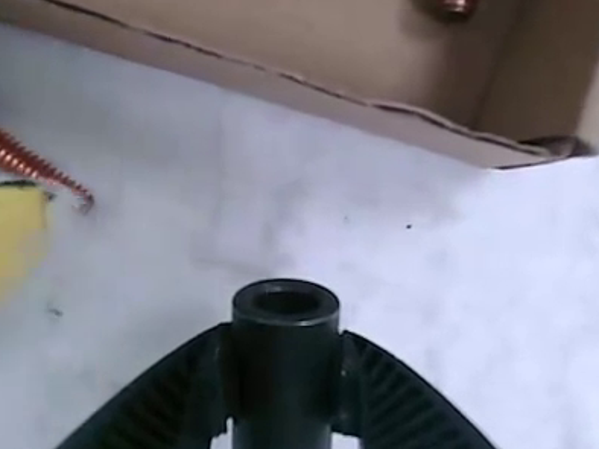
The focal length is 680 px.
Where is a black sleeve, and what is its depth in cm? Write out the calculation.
Position in the image: (285, 404)
Edges: (234, 388), (339, 388)
Size in the image = 339 − 234 = 105 px
Actual size ≈ 1.9 cm
Distance from the camera = focal length × actual size ÷ size in the image = 680 × 1.9 ÷ 105 = 12.3 cm
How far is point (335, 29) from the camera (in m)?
0.150
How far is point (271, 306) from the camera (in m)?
0.130
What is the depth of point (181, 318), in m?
0.151
